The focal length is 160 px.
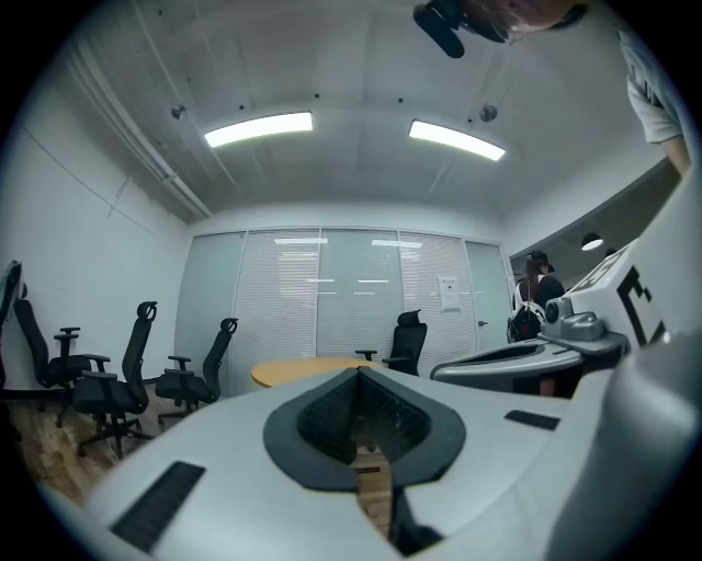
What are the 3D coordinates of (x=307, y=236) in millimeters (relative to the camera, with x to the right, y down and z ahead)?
(-620, -627, 2150)

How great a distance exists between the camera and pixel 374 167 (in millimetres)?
2391

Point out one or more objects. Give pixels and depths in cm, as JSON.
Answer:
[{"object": "notice", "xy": [446, 292], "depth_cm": 204.6}]

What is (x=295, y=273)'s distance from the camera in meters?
2.007

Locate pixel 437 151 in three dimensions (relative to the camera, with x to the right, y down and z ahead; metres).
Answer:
(1.320, -2.068, 2.043)

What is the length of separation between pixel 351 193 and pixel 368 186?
1.002 ft

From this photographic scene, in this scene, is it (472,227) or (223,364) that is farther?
(472,227)

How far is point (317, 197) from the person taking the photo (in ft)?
7.623

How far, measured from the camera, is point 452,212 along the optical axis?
7.999 feet

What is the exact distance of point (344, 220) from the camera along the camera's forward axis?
2249mm

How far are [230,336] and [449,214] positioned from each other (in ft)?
11.157

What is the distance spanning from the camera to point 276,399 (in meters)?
0.074

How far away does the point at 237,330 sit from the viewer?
1779mm

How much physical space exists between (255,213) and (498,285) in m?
4.005

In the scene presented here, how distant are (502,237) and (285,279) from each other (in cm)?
377.1

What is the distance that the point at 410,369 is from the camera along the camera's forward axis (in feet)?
4.200

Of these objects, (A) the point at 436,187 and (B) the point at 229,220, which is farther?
(A) the point at 436,187

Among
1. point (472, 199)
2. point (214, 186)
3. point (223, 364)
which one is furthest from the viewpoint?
point (472, 199)
